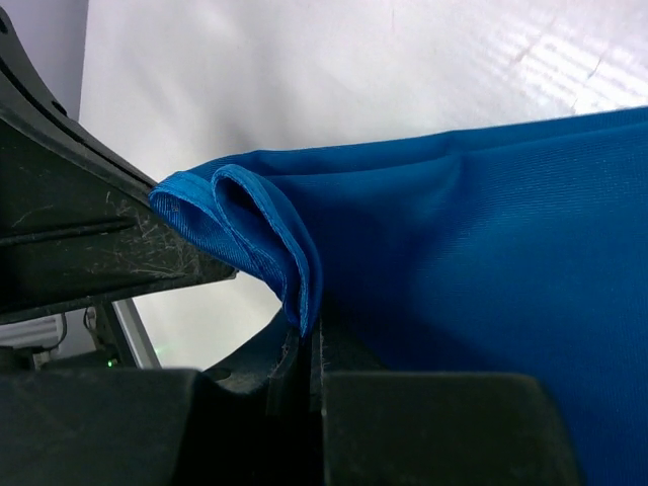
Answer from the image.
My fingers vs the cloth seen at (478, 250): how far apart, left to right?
0.050 m to the right
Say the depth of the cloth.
~0.118 m
